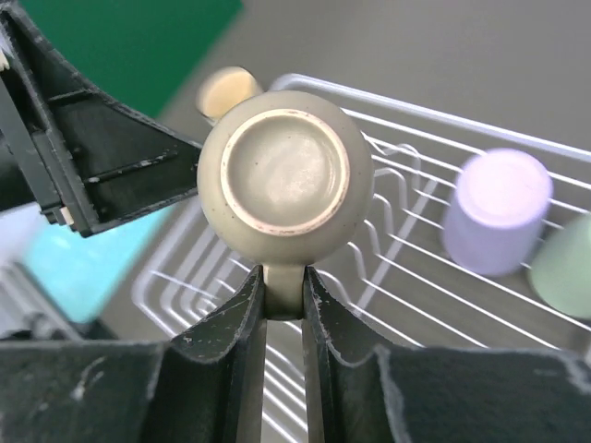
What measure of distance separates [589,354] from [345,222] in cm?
33.2

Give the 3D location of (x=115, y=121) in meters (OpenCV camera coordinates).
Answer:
(-0.086, -0.050, 0.173)

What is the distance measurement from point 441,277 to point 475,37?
1.120ft

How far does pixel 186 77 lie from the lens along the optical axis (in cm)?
67.2

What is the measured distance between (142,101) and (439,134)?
49.4cm

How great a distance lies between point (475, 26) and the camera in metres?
0.496

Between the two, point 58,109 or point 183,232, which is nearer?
point 58,109

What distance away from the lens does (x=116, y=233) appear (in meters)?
0.588

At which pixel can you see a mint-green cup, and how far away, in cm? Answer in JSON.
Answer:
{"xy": [565, 268], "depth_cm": 27.5}

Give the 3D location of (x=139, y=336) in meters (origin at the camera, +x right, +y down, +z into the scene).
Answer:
(-0.214, 0.154, 0.494)

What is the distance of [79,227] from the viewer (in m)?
0.165

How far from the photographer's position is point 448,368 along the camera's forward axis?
0.033 metres

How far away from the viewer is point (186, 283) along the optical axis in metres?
0.497

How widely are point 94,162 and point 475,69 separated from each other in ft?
1.566

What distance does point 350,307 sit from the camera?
40.5 cm

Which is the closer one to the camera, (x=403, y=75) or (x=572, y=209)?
(x=572, y=209)

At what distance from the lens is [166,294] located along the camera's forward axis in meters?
0.501

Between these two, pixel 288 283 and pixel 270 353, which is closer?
pixel 288 283

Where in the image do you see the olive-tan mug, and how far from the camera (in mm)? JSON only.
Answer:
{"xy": [286, 176], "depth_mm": 114}

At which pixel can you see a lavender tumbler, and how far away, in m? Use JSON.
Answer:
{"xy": [499, 212], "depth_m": 0.250}
